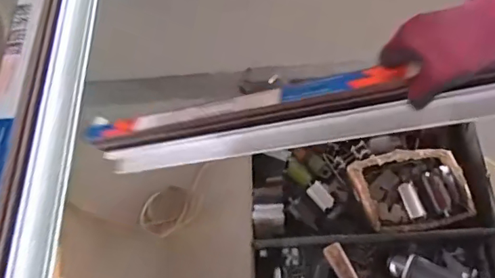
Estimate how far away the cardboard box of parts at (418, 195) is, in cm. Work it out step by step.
Edge pixels: (351, 188), (470, 189)
Actual span ≈ 19.8 cm
Span in pixels = √((470 - 351)² + (189 - 188)²) = 119 px
Focal length ≈ 460 px
Distance from the camera = focal length · actual span / span in pixels = 460 · 19.8 / 119 = 76.5 cm
